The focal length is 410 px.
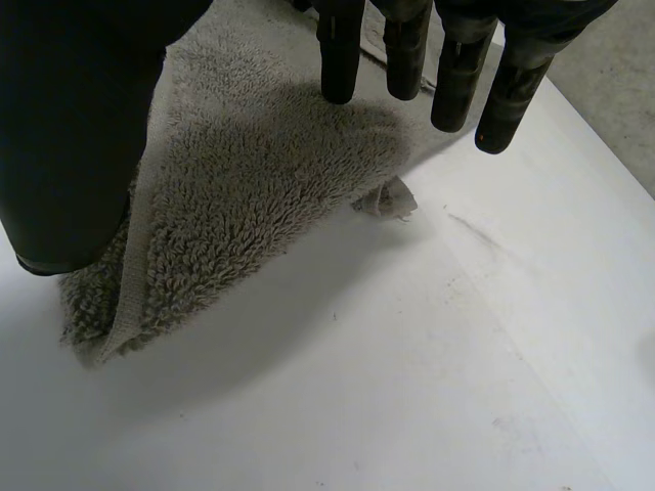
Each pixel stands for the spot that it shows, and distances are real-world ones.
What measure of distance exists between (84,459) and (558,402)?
0.709ft

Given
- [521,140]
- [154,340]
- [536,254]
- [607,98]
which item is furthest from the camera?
[607,98]

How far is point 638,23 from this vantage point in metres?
0.56

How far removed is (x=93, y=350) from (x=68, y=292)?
0.75 inches

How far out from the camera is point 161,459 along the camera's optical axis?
4.22 inches

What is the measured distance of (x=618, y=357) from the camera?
0.27 m

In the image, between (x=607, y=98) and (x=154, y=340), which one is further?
(x=607, y=98)

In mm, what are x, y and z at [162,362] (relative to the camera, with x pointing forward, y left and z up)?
(120, 48, -36)

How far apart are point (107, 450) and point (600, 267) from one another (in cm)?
36.8

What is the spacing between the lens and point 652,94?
56.4 centimetres

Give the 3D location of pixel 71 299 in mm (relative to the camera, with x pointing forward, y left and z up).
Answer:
(116, 73, -17)

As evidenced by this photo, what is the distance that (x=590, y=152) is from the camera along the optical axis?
524mm

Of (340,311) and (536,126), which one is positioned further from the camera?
(536,126)

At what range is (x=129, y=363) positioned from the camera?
0.12 metres

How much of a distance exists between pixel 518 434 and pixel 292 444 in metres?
0.12

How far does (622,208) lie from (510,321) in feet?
1.16

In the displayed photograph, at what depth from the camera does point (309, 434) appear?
0.13 m

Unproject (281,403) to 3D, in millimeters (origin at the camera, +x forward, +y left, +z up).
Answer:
(133, 14, -53)

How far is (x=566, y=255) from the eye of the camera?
31.0 centimetres

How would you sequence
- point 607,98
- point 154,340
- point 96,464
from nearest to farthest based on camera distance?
point 96,464
point 154,340
point 607,98

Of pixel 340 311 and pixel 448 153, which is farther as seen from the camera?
pixel 448 153

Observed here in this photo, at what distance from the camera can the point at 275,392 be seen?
0.438 ft

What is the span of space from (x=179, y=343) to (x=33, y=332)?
3.8 centimetres
